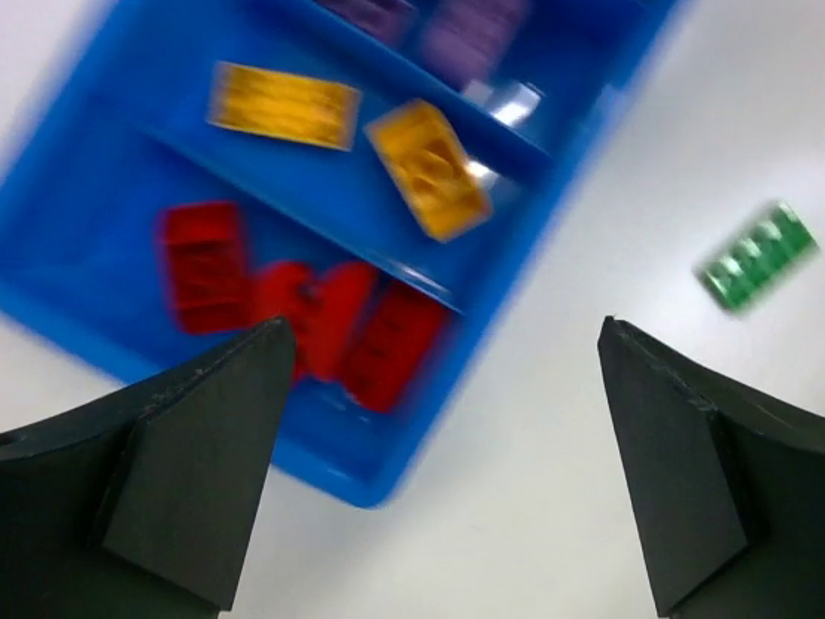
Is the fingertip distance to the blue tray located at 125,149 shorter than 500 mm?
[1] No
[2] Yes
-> 2
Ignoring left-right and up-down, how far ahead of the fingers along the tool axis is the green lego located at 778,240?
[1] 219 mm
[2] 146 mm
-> 2
